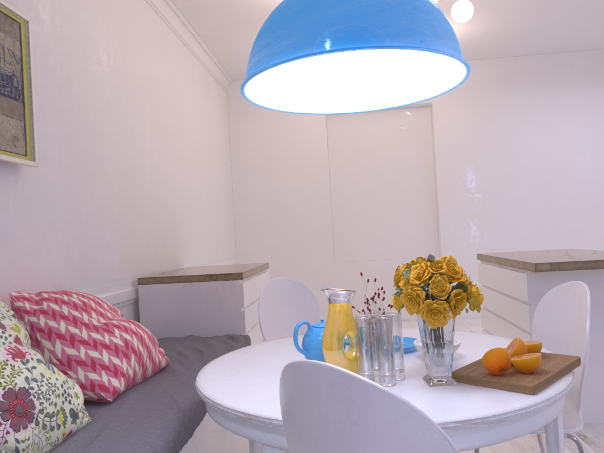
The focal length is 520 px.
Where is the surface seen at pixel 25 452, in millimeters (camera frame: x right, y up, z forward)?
(-699, -573, 1324)

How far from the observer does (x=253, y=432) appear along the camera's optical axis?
1275 millimetres

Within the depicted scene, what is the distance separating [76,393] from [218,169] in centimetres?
415

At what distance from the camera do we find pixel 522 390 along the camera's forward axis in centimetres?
128

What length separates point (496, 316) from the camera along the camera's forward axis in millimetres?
3338

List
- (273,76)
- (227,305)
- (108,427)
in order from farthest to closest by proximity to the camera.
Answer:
(227,305) > (108,427) > (273,76)

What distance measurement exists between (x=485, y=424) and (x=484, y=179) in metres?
5.19

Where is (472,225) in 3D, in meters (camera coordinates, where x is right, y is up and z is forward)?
(1.95, 0.02, 5.96)

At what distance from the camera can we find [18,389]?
1.37 metres

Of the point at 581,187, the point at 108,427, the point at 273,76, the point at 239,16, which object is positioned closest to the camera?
the point at 273,76

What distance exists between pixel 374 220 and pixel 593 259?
3632 millimetres

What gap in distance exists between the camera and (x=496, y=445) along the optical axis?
2482 mm

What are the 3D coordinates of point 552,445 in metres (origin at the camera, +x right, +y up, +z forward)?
(0.65, -0.57, 1.35)

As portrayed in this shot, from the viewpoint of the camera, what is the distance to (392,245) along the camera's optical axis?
243 inches

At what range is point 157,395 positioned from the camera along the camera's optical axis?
1954 mm

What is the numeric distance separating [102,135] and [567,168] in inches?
198

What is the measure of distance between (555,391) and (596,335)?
1659 millimetres

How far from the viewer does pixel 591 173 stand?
5.85m

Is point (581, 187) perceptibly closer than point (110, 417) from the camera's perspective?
No

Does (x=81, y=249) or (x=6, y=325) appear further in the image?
(x=81, y=249)

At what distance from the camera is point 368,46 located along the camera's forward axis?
1.04m

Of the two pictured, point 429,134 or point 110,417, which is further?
point 429,134

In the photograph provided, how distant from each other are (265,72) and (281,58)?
34 cm
